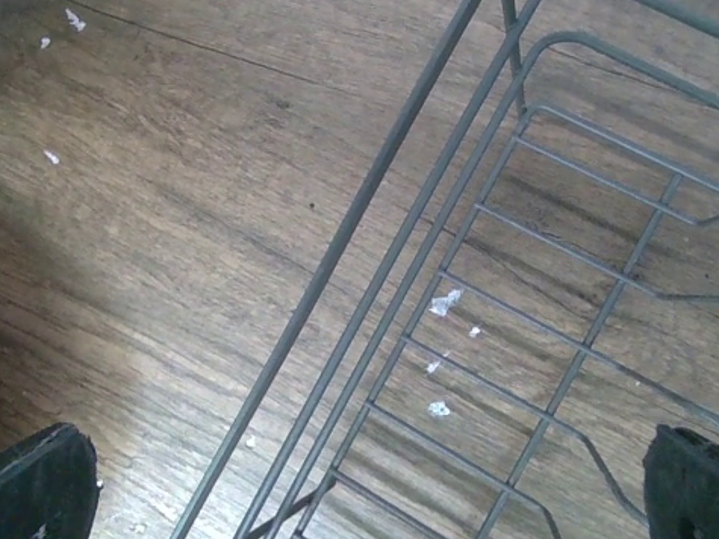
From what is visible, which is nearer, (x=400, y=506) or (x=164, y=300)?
(x=400, y=506)

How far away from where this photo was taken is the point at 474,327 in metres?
0.250

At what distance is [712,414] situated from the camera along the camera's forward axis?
23.0cm

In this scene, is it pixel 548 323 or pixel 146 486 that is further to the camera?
pixel 146 486

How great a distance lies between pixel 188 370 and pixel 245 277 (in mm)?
51

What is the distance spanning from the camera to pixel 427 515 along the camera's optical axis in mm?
252

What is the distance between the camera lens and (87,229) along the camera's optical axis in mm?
289

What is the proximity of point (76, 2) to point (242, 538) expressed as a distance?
0.267 metres

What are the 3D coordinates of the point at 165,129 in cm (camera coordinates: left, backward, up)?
(9.3, -28.2, 6.8)

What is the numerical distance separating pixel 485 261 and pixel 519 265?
1.4cm

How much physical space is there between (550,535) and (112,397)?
8.09 inches

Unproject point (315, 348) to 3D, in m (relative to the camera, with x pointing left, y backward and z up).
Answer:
(0.019, -0.264, -0.035)

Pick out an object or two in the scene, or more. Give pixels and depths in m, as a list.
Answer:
- dish rack (532, 264): 0.246 m

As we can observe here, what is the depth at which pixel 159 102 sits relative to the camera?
28.3 centimetres

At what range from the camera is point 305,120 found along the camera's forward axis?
10.53 inches

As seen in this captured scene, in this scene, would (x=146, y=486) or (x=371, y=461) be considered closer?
(x=371, y=461)

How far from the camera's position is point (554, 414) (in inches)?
9.57

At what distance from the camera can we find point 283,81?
10.63 inches
